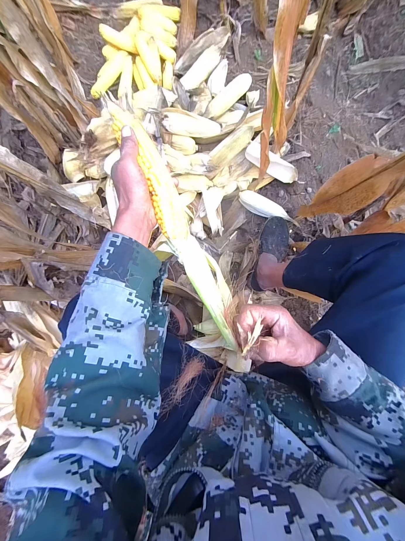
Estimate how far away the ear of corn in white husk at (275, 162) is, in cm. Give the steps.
Opposite edges: (247, 147), (296, 180)
Real size ~ 21.3 cm
Size in the image = sqrt((296 - 247)**2 + (180 - 147)**2) = 59 px
Focal length ~ 220 px
Distance = focal length * real size / size in the image = 220 * 21.3 / 59 = 79.4 cm
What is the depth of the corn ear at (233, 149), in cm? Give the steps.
Opposite edges: (209, 167), (252, 126)
Real size ~ 21.1 cm
Size in the image = sqrt((252 - 209)**2 + (167 - 126)**2) = 59 px
Distance = focal length * real size / size in the image = 220 * 21.1 / 59 = 78.7 cm
